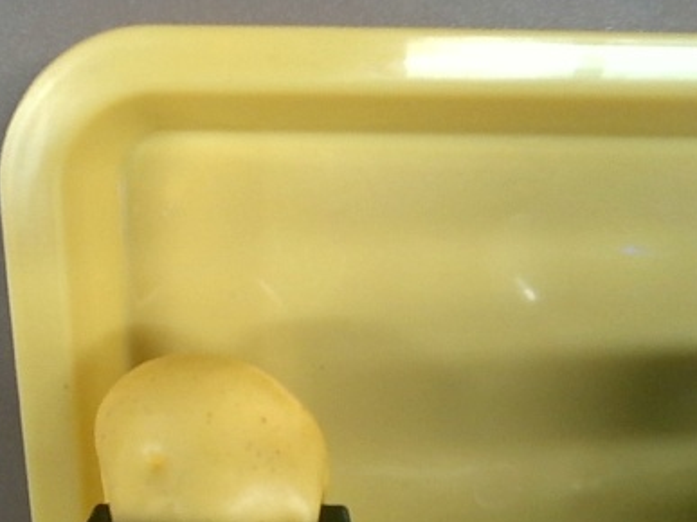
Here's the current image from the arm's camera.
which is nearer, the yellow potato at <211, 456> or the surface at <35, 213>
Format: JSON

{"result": "yellow potato at <211, 456>"}

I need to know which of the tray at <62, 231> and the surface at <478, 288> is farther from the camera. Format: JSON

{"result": "surface at <478, 288>"}

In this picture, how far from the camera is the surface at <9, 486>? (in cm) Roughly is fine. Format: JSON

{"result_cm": 20}

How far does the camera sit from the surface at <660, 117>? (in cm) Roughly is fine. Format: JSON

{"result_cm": 20}

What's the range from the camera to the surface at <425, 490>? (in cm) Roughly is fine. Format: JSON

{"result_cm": 22}

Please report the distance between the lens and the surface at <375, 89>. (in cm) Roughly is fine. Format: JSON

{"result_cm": 18}

